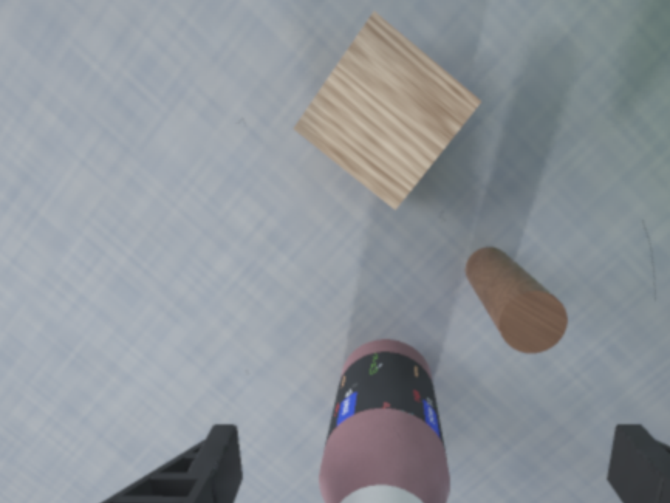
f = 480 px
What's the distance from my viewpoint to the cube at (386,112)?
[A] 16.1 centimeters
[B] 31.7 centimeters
A

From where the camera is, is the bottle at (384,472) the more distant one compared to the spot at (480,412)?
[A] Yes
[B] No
B

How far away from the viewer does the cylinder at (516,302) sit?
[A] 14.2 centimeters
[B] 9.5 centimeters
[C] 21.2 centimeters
A

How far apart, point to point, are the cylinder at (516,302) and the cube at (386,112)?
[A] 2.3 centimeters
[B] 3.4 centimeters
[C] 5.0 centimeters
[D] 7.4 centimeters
D

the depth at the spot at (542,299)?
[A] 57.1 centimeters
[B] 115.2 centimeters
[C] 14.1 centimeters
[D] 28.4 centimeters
C

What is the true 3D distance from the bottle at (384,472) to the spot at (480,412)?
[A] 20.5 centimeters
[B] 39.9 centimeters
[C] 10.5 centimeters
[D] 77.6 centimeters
C

